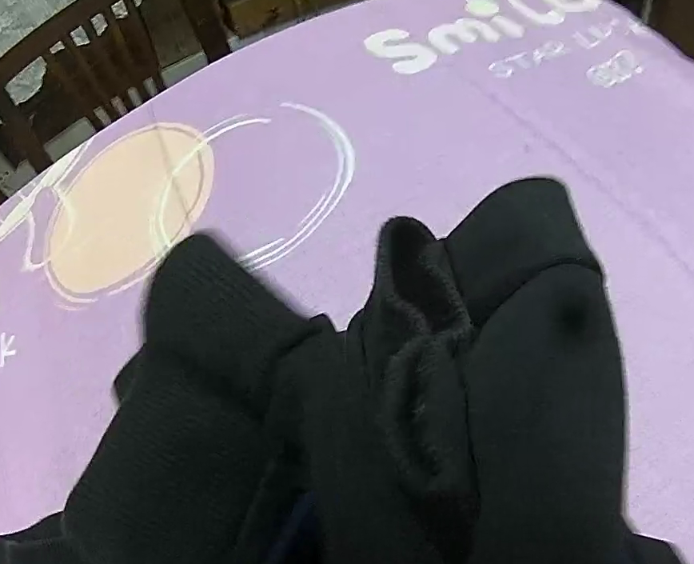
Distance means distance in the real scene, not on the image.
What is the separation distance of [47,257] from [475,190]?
1.033 ft

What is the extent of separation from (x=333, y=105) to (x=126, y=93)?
1.892ft

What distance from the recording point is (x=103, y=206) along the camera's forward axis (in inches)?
13.71

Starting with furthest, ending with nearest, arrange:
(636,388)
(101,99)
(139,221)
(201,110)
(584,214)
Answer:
(101,99) → (201,110) → (139,221) → (584,214) → (636,388)

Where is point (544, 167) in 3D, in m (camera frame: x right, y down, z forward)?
(0.118, -0.075, 0.285)

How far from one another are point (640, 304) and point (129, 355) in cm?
28.3

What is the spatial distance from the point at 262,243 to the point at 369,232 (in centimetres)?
6.5

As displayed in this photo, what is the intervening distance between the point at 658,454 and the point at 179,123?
40.3 centimetres

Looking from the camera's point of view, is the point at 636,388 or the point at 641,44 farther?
the point at 641,44

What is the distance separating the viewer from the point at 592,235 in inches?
9.78

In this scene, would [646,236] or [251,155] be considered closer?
[646,236]

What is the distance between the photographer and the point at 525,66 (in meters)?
0.35

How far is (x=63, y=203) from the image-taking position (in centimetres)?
36.3

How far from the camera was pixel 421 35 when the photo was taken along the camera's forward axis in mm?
394

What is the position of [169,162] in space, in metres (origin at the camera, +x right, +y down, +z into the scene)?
(-0.139, -0.094, 0.358)

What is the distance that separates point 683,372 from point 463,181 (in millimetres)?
167

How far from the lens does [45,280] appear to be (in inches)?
12.74

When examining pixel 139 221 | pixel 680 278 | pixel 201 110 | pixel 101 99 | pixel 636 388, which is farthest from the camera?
pixel 101 99

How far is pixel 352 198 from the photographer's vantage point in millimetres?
300

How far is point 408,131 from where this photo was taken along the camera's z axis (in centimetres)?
32.6

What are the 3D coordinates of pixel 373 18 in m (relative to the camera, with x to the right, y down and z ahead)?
(0.012, -0.248, 0.418)

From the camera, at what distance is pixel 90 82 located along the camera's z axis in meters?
0.71

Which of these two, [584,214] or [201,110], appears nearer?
[584,214]
